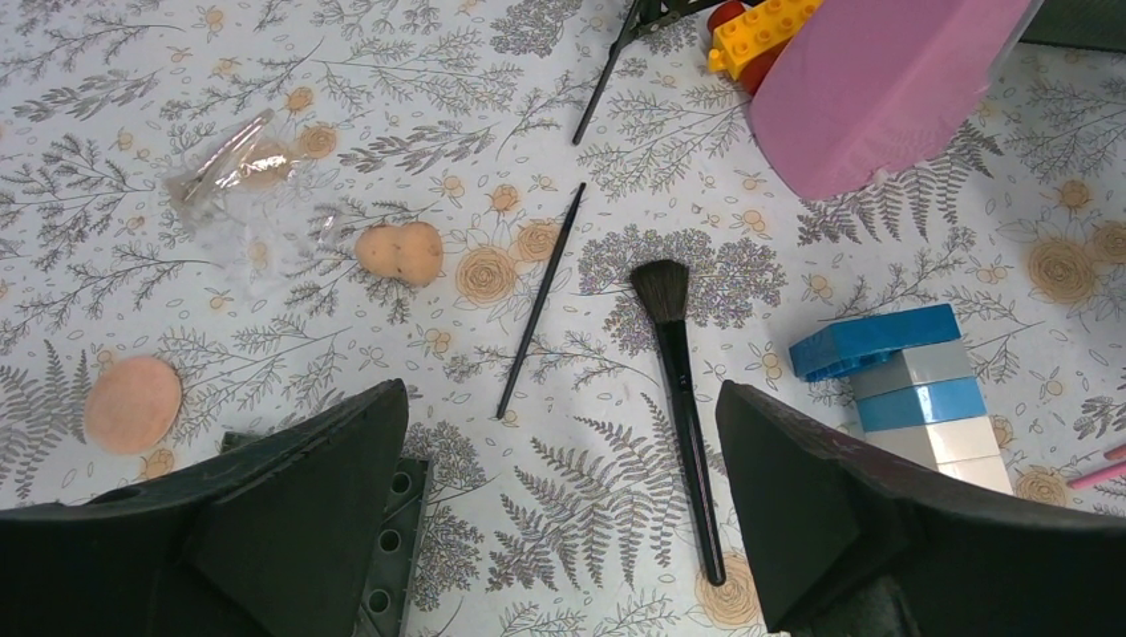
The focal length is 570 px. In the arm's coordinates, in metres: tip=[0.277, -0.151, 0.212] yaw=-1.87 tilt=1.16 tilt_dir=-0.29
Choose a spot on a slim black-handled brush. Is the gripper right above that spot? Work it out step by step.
Slim black-handled brush: at (659, 279)
Spot straight below the gripper: (570, 451)
Gap right in the picture ≈ 0.054 m
Gap up in the picture ≈ 0.102 m
Picture right, in the arm's axes = (cos(yaw), sin(yaw)) = (cos(-1.87), sin(-1.87)) = (-0.295, -0.956)
Picture up, in the arm's axes = (-sin(yaw), cos(yaw)) = (0.956, -0.295)
Move = gap right · picture right + gap up · picture up = 0.054 · (-0.295, -0.956) + 0.102 · (0.956, -0.295) = (0.082, -0.082) m
New position = tip + move = (0.277, -0.151) + (0.082, -0.082) = (0.359, -0.233) m
Distance to move = √(0.082² + (-0.082)²) = 0.116 m
Lined up (within 0.02 m)? 0.116 ≥ 0.02, so no
